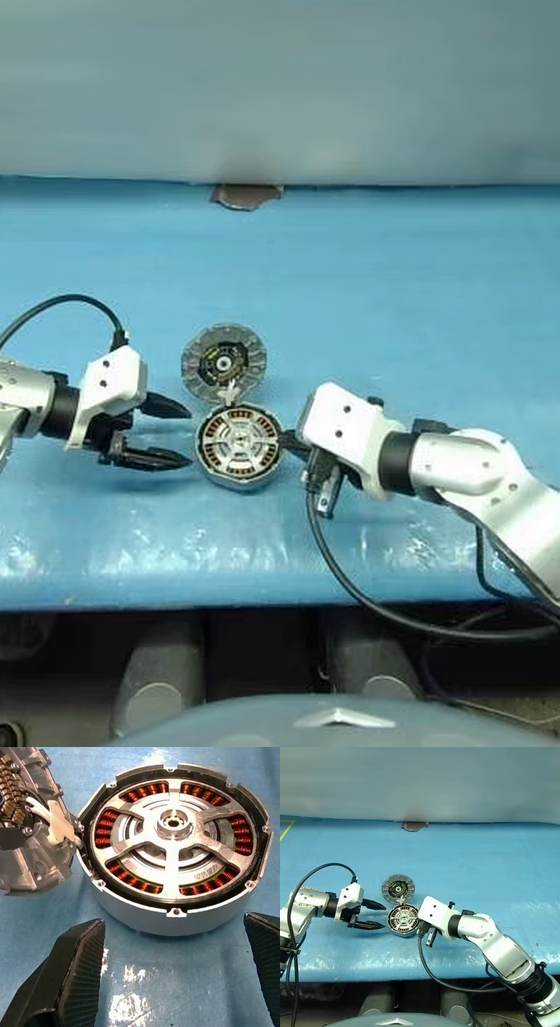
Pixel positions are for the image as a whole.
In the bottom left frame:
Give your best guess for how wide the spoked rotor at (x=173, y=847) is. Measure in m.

I'd say 0.08 m.

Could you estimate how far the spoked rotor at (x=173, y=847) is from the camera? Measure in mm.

Roughly 127 mm from the viewpoint.

